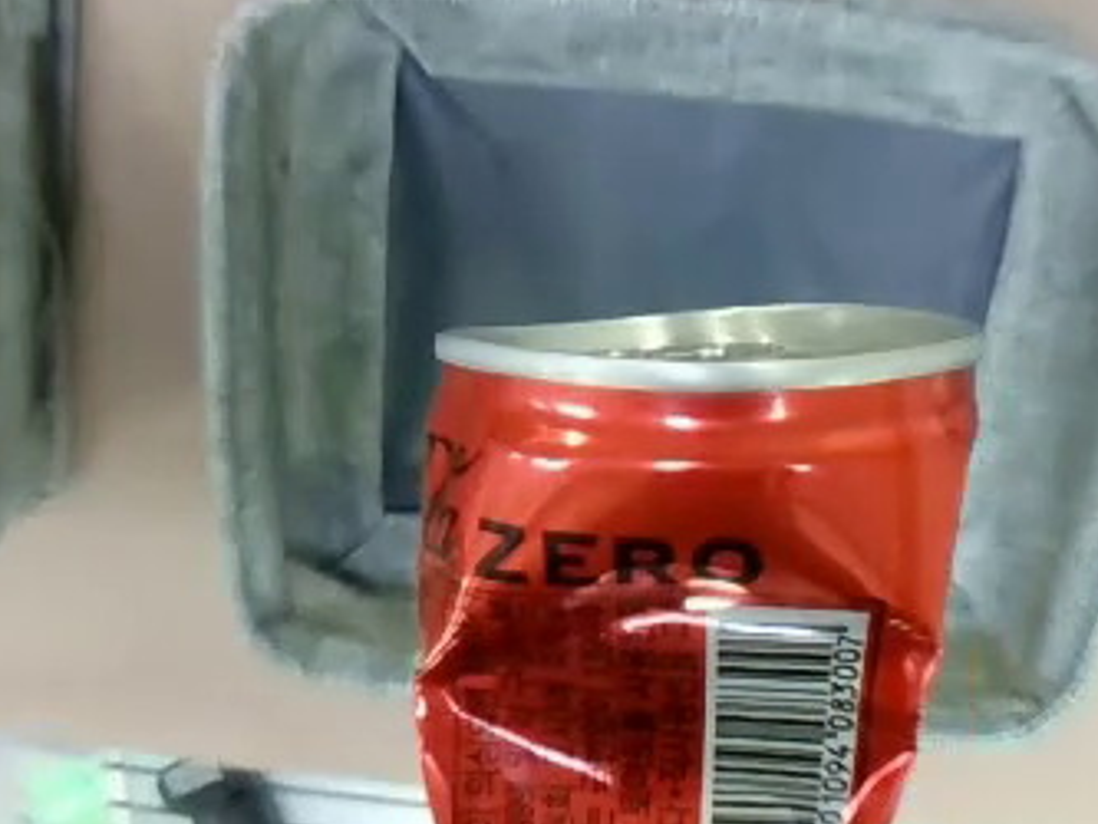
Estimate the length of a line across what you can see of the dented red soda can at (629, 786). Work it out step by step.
Physical span: about 4.1 cm
Opposite edges: (428, 774), (895, 802)
Span in pixels = sqrt((895 - 428)^2 + (802 - 774)^2) = 468 px
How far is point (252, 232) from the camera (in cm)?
33.3
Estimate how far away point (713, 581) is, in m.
0.092
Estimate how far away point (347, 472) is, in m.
0.418
